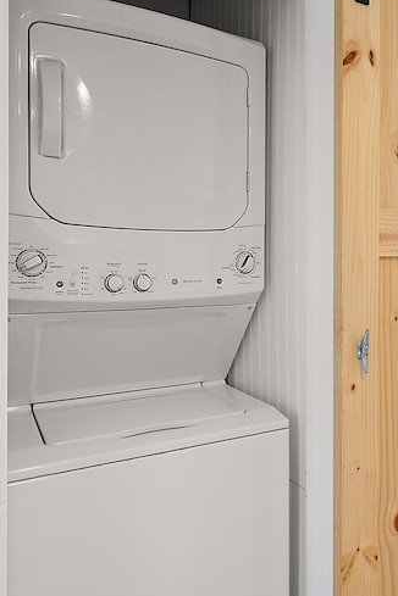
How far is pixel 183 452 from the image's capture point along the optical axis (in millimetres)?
1429

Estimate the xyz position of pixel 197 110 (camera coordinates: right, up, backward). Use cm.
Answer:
(0, 51, -157)

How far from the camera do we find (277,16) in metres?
1.68

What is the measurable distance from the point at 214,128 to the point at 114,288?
1.72ft

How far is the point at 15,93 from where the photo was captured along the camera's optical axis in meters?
1.34

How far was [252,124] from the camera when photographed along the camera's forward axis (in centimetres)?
166

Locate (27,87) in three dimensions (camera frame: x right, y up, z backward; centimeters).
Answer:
(-38, 48, -135)

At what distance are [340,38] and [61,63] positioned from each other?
0.66 metres

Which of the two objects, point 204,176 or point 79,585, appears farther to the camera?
point 204,176

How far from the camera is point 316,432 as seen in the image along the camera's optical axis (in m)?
1.49

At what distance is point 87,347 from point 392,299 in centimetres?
81

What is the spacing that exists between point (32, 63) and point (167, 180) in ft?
1.36

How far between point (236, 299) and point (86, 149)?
0.59 meters

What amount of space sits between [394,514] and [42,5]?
1.51m

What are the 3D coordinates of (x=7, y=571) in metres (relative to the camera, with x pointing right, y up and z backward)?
(-0.38, -0.55, -1.25)

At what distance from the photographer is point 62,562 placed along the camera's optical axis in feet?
4.30

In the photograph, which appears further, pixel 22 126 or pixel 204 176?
pixel 204 176

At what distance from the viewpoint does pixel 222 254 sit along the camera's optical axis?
1626 mm

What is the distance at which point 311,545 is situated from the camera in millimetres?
1529

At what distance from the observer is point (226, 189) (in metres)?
1.63
